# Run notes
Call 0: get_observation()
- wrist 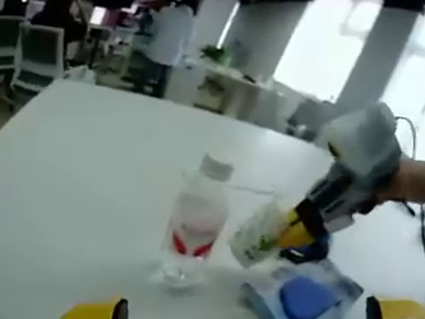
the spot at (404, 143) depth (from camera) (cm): 224.7
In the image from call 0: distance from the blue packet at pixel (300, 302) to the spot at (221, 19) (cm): 570.7
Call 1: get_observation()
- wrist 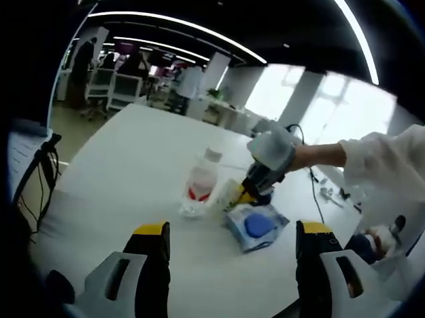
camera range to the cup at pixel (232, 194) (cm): 33.3
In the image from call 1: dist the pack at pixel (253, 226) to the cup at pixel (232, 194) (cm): 11.9
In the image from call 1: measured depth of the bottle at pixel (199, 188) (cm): 27.9
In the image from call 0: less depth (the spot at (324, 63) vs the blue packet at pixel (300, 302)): blue packet at pixel (300, 302)
